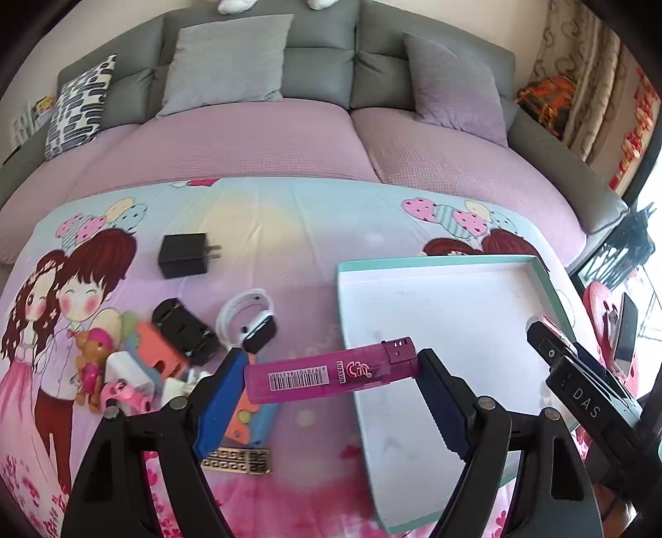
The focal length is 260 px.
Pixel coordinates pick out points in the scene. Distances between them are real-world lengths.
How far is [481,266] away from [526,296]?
3.47 inches

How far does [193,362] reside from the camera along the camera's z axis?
175 millimetres

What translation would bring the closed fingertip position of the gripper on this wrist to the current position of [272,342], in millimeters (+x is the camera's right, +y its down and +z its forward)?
(-50, 15, 84)

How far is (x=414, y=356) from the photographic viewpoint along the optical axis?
10.5cm

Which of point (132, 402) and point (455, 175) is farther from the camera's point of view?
point (455, 175)

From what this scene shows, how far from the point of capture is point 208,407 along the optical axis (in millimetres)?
66

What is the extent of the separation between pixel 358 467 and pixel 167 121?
849 millimetres

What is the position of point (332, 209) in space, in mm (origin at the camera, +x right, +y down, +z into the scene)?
(4, -98, 317)

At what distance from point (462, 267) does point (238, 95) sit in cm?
73.9

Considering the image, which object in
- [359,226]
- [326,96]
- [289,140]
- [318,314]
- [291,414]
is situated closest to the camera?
[291,414]

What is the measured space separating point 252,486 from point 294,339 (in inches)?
5.22

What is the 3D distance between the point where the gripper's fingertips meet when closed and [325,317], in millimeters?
102

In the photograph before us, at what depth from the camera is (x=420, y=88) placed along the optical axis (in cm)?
59.2

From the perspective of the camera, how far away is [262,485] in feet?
0.471

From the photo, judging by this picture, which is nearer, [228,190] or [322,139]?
[228,190]

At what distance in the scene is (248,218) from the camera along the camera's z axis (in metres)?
0.292

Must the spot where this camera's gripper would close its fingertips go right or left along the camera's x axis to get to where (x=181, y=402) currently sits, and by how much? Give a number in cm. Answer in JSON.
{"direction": "left", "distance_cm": 4.8}

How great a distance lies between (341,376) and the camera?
0.338ft

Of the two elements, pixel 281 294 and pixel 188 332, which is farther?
pixel 281 294

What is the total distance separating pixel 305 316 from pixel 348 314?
3.9 centimetres

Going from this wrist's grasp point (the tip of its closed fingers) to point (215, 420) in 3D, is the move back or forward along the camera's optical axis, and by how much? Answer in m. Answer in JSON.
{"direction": "back", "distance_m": 0.062}

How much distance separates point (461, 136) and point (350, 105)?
41.0cm

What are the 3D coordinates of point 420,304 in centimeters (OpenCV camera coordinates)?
(9.1, 2.0, 24.5)

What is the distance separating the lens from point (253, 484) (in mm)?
143

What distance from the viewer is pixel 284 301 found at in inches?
9.34

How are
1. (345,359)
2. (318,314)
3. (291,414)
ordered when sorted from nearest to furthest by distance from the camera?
(345,359) < (291,414) < (318,314)

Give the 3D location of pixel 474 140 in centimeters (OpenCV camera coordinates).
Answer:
(45.6, -45.5, 61.2)
